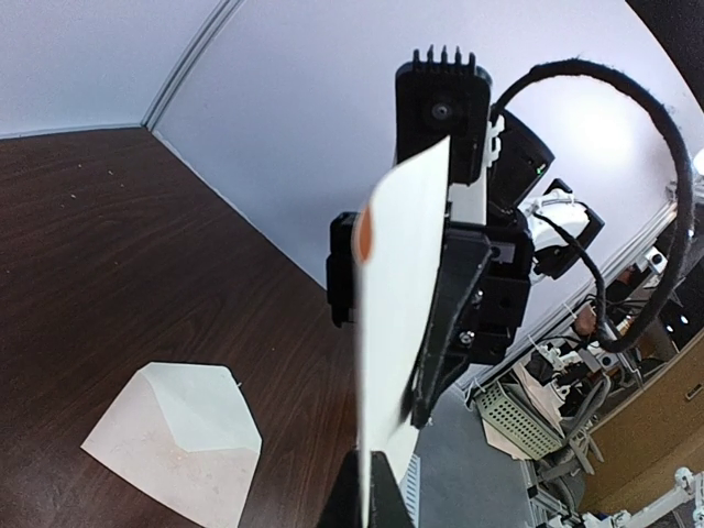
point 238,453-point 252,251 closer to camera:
Point 238,453
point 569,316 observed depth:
74.9 centimetres
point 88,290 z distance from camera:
34.3 centimetres
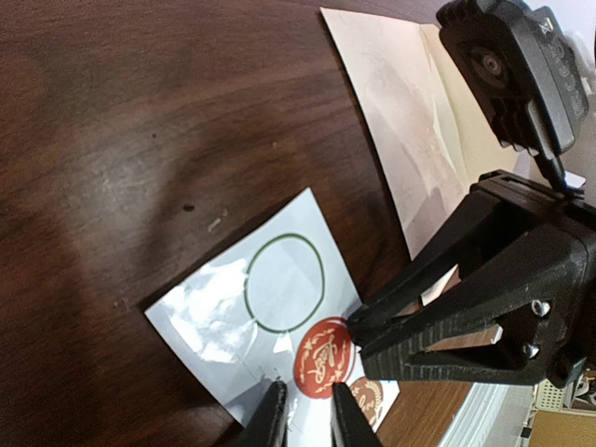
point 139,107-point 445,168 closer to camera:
Point 139,107
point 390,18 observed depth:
16.0 centimetres
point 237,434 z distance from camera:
8.4 centimetres
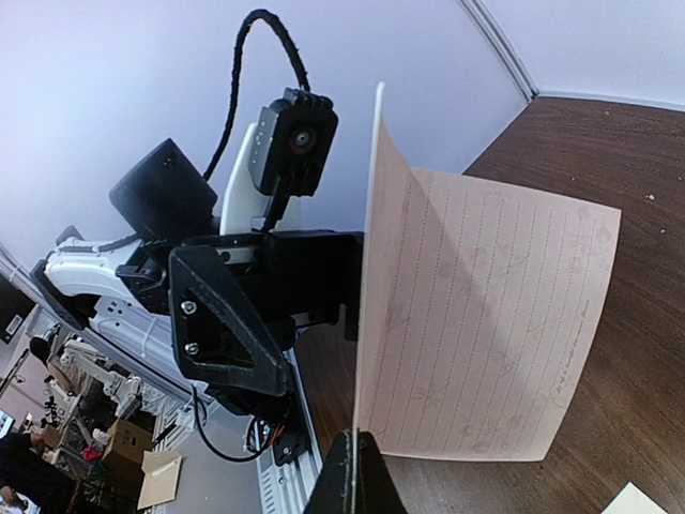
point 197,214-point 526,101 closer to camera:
Point 197,214
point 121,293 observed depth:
31.3 centimetres
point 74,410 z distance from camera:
248.7 centimetres
